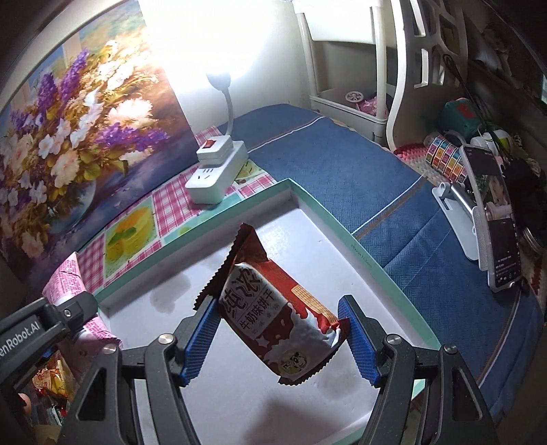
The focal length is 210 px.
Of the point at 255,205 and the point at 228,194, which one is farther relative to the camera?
the point at 228,194

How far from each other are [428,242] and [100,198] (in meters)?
0.500

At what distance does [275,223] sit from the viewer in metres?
0.229

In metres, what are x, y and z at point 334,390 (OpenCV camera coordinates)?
(0.044, 0.116, 0.129)

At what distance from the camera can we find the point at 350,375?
13.3 cm

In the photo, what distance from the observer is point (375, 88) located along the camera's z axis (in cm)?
51.6

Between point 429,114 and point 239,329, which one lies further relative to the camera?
point 429,114

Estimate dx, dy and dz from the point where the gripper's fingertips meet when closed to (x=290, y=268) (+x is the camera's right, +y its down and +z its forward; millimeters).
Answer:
(11, -11, 67)

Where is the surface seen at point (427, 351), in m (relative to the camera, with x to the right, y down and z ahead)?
(0.064, 0.047, 0.063)

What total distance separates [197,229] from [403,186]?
0.841 ft

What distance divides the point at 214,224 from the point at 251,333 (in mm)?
146

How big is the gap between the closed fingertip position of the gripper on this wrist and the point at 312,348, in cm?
4.8

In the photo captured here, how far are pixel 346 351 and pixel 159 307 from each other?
190 millimetres

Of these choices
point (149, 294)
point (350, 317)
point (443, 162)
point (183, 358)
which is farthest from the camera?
point (443, 162)

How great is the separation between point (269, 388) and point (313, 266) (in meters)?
0.116

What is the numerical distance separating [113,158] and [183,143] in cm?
13.2

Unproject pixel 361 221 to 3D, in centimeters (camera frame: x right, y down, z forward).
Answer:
(9.0, -2.1, 21.4)

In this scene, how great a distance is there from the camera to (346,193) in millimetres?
239

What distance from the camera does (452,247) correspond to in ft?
0.568

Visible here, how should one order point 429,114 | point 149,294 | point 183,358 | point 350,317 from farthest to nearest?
1. point 429,114
2. point 149,294
3. point 350,317
4. point 183,358

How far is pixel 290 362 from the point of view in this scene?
89 mm

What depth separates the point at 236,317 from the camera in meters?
0.098

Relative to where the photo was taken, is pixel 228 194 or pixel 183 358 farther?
pixel 228 194

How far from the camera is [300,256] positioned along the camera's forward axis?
20.1 cm

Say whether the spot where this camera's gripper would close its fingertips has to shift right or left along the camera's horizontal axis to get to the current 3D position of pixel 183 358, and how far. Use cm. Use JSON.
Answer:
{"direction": "left", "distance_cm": 3.6}

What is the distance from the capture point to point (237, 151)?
0.284 metres

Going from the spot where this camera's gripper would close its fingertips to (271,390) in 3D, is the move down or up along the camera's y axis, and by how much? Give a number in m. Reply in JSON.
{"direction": "down", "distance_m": 0.082}
